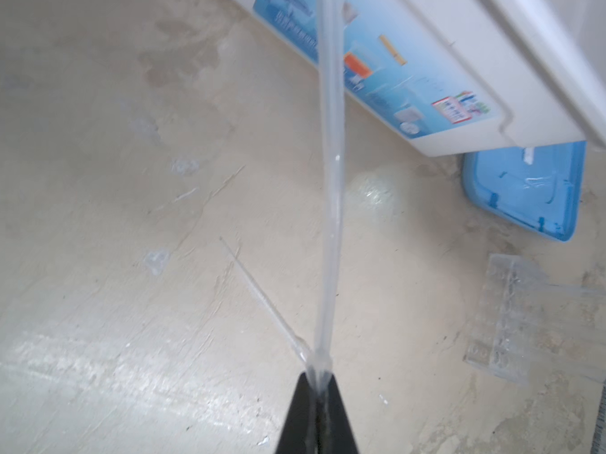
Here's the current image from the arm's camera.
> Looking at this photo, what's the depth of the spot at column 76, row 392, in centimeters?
That's 21.1 cm.
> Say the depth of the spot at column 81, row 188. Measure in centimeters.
Estimated at 21.0 cm.
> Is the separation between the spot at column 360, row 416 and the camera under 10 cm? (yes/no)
No
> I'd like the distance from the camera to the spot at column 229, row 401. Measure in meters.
Approximately 0.251 m.
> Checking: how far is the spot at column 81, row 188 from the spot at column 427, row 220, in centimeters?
Close to 31.5 cm.
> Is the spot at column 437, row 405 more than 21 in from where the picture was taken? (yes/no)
No
